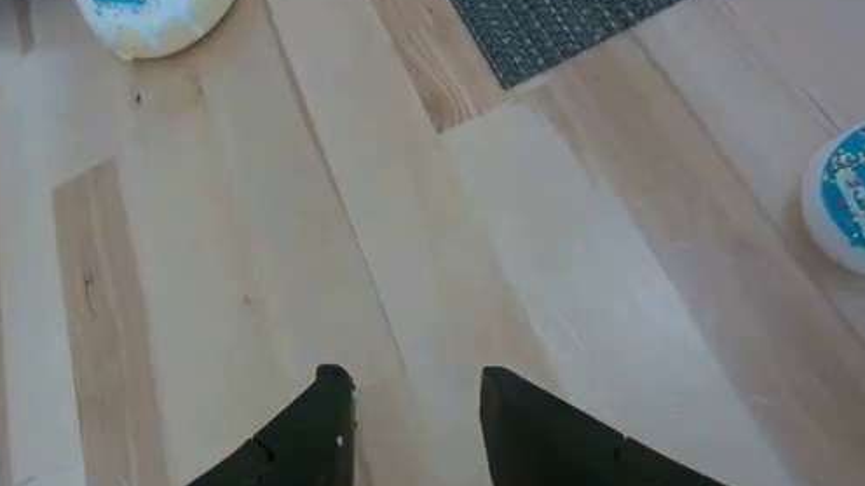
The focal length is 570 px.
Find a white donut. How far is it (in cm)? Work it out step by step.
Pixel: (150, 11)
Opposite edges: (84, 17), (222, 17)
Span in pixels = 222 - 84 = 138 px
Physical span ≈ 6.4 cm
Depth = focal length × physical span / span in pixels = 570 × 6.4 / 138 = 26.4 cm
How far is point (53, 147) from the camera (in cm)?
28.2
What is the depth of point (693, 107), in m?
0.19
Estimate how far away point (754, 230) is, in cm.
17.0
